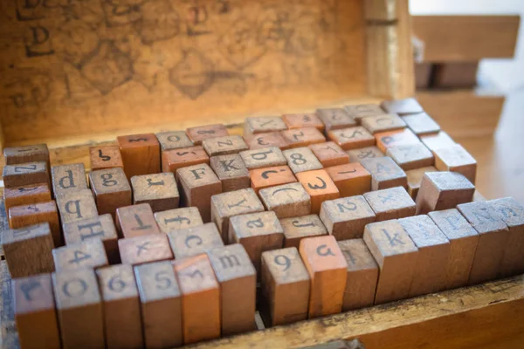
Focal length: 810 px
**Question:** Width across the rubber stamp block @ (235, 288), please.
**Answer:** about 1.1 centimeters

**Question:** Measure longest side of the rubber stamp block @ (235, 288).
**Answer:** about 2.6 centimeters

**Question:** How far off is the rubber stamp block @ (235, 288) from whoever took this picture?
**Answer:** about 23.5 centimeters

